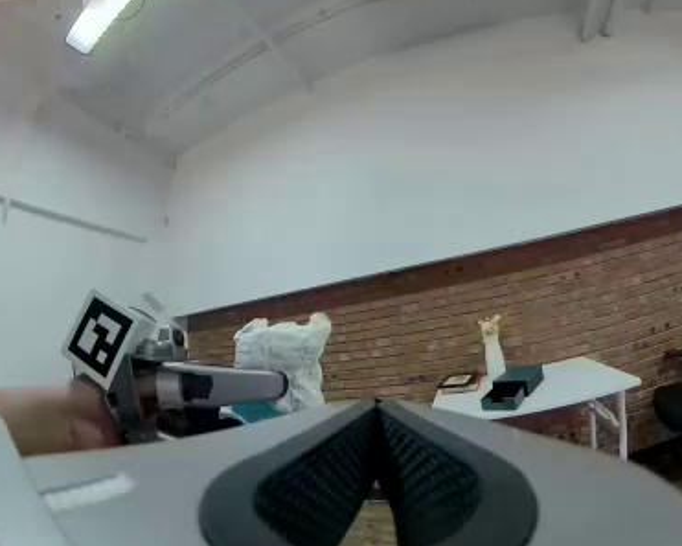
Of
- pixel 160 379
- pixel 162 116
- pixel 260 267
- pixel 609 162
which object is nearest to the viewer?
pixel 160 379

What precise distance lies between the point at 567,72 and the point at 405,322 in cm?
196.3

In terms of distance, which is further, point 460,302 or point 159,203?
point 159,203

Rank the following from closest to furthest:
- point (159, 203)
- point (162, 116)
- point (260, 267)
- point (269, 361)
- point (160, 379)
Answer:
point (160, 379)
point (269, 361)
point (260, 267)
point (162, 116)
point (159, 203)

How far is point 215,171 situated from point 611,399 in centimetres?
330.4

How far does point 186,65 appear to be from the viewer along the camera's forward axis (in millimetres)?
1846

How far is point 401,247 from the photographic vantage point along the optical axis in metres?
1.539

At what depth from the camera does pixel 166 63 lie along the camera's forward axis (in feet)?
5.895

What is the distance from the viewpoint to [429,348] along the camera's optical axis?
1.524 m

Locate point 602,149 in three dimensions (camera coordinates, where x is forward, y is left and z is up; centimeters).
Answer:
(107.7, -145.2, 70.5)

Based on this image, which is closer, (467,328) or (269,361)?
(269,361)

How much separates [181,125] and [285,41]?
1.364 meters

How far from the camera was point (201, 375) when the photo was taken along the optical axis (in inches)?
8.12

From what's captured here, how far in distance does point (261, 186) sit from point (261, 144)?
1.359 feet

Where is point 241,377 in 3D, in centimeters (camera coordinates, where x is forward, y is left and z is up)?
(21.6, 8.2, -8.5)

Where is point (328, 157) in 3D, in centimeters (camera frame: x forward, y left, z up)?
(186.1, 10.2, 80.8)

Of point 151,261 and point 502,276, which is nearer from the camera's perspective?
point 502,276

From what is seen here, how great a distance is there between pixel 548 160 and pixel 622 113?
25.87 inches

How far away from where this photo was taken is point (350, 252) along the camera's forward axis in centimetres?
167.7

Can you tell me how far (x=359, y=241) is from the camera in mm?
1661

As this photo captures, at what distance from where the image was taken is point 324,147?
1890 mm

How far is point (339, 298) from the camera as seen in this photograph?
1.827m

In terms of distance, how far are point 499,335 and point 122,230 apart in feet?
10.136
